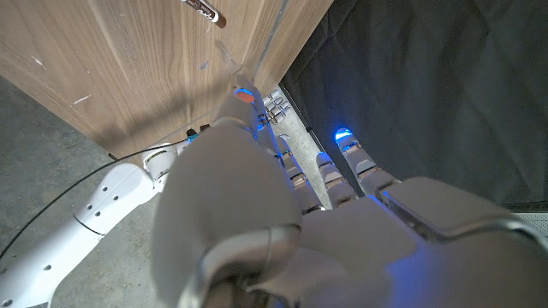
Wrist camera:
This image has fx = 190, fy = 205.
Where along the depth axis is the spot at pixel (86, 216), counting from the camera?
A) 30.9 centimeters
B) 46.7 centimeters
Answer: A
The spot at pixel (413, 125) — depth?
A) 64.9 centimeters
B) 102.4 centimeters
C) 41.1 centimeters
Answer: A
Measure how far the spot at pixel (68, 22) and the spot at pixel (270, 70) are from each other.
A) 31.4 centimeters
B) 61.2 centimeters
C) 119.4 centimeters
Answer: B
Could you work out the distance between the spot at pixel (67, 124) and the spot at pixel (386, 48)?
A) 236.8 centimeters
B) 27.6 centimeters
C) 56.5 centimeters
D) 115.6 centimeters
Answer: D
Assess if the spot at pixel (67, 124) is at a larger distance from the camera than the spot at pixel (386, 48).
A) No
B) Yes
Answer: B
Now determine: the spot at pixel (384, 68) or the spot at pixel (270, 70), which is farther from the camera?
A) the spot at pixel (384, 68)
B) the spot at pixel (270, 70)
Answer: B
